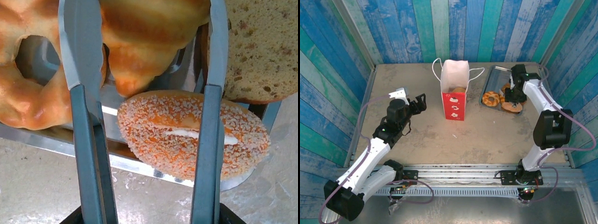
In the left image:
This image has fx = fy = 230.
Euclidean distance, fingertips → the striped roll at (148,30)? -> 109 millimetres
